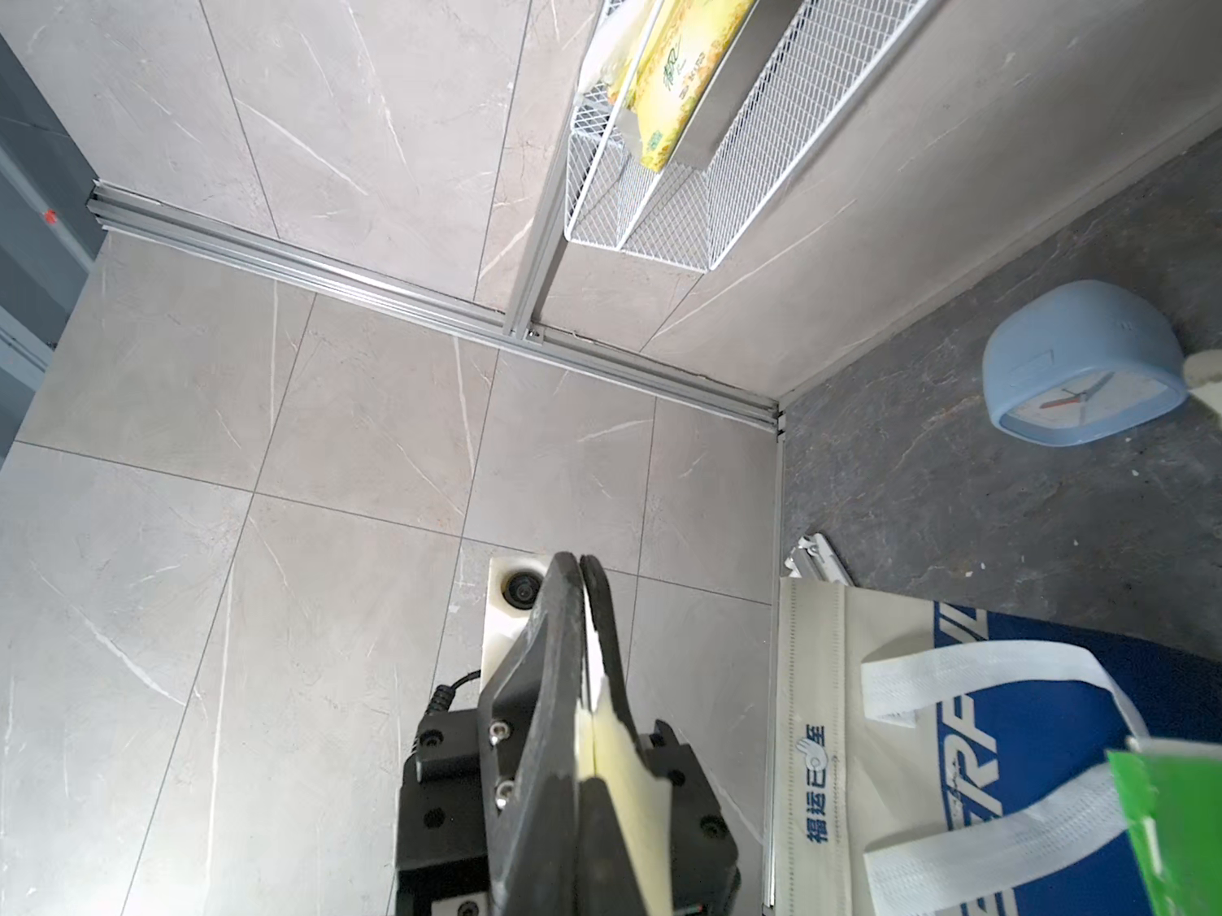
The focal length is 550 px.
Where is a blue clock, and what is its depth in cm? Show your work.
Pixel: (1081, 370)
Opposite edges: (1052, 290), (1106, 437)
Apparent size = √((1106 - 1052)² + (437 - 290)²) = 157 px
Physical size ≈ 10.6 cm
Distance = focal length · physical size / apparent size = 550 · 10.6 / 157 = 37.1 cm
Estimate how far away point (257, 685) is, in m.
0.613
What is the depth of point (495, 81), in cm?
46.0
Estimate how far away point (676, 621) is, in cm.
77.3
